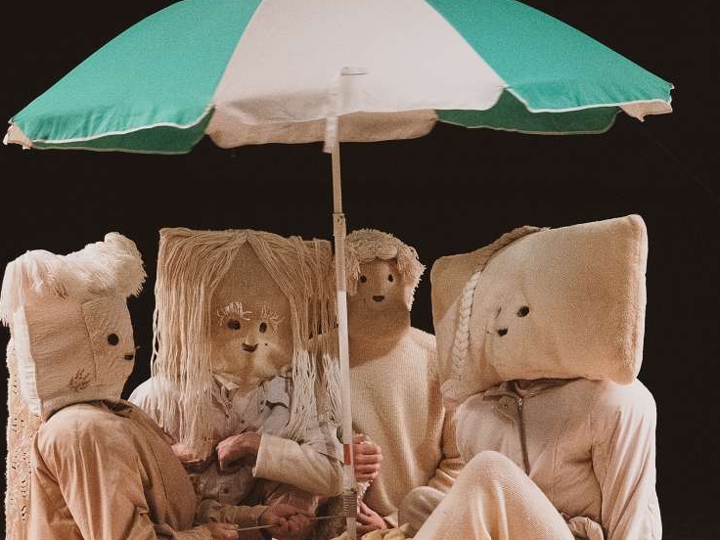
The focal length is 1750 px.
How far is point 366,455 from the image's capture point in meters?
4.37

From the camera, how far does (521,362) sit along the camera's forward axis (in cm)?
418

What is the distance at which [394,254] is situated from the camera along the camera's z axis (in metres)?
4.54

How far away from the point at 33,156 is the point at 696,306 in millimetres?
2400

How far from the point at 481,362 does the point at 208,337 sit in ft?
2.23

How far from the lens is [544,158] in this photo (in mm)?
6037

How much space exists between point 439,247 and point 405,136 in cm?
134

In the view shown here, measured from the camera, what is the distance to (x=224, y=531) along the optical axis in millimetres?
4228

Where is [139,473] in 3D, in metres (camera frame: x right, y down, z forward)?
(-0.52, 0.48, 4.10)

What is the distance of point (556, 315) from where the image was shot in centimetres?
413

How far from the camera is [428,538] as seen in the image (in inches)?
156

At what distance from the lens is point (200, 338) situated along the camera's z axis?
4.33 m

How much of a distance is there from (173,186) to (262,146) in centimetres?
59

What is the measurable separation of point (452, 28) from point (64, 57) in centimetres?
243

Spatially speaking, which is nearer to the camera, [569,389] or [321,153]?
[569,389]

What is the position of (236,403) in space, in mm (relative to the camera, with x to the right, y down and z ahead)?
(-309, 333, 4370)

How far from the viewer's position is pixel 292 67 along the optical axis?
383cm

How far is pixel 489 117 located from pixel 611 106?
1.80 feet

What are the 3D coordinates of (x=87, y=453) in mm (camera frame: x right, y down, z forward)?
(-627, 422, 4031)

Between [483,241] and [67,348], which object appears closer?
[67,348]

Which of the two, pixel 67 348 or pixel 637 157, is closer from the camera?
pixel 67 348
